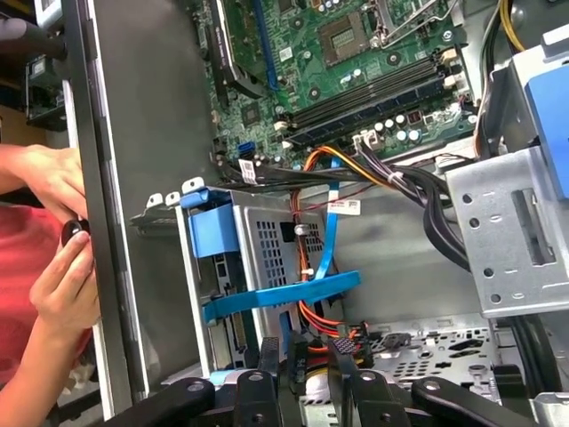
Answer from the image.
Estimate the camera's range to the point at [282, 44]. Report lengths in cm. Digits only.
35.3

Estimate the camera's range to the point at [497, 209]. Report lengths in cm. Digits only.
13.6

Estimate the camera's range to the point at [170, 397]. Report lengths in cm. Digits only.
10.2

